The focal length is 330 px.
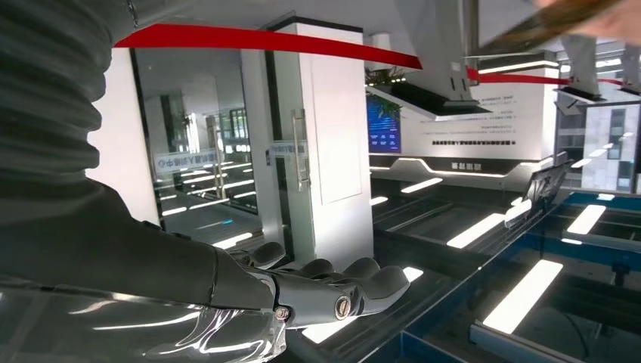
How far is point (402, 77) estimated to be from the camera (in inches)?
49.28

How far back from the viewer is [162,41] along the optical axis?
664mm
